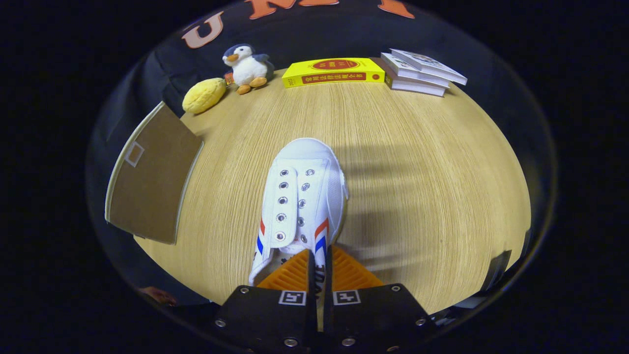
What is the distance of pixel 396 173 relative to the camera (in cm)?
19.5

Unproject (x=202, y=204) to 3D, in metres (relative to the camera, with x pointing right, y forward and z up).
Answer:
(-0.197, 0.217, -0.040)

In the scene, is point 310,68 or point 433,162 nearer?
point 433,162

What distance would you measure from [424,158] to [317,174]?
16.5cm

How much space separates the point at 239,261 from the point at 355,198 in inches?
6.95

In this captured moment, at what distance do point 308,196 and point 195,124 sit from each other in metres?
0.495

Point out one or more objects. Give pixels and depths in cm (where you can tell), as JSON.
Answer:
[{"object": "yellow plush fruit", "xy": [204, 94], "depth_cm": 32.8}, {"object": "plush penguin", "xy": [246, 66]}, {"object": "yellow book", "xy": [334, 72], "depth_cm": 29.3}, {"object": "wooden table", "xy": [417, 162], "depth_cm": 19.8}, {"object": "storage box", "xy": [150, 177]}, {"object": "white canvas shoe", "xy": [299, 196], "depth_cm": 15.1}]

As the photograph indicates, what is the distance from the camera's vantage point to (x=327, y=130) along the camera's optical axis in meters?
0.247

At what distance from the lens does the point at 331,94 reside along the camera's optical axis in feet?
0.978

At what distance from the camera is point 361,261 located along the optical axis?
15.3 cm

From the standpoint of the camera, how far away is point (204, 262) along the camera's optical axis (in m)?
0.171

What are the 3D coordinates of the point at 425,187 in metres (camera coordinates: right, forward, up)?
(0.138, 0.180, -0.006)

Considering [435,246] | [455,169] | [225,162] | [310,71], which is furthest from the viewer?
[310,71]

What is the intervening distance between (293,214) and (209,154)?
0.262 meters

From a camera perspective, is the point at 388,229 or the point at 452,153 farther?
the point at 452,153

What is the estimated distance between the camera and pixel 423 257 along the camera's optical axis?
0.461ft

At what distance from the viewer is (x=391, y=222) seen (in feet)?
0.550

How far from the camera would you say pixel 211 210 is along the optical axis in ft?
0.686
